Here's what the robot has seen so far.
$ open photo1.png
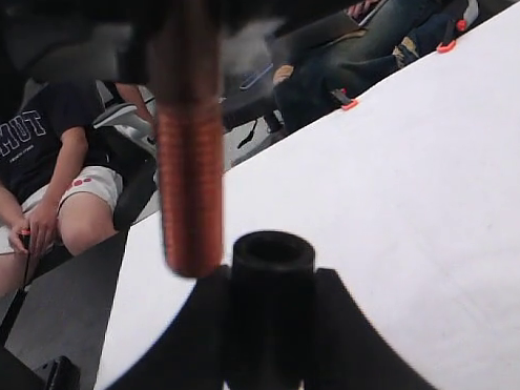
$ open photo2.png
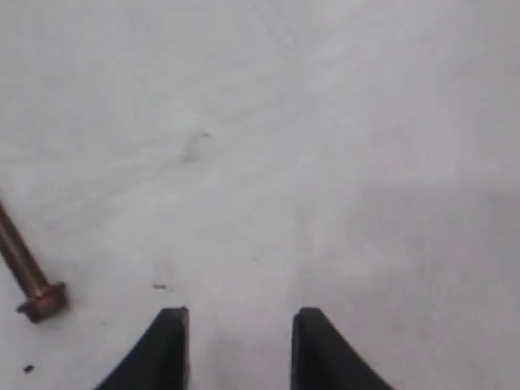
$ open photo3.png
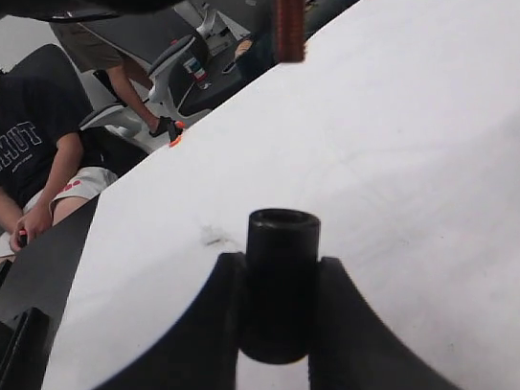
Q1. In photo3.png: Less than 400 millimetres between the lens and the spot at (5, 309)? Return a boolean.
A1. false

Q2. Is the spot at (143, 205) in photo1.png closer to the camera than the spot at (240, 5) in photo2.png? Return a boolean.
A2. false

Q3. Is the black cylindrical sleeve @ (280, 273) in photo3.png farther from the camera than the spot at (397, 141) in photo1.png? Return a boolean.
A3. false

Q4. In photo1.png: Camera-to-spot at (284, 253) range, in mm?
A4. 119 millimetres

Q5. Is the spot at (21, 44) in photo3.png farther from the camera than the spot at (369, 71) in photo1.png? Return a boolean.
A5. true

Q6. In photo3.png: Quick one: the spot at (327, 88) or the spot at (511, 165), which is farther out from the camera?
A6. the spot at (327, 88)

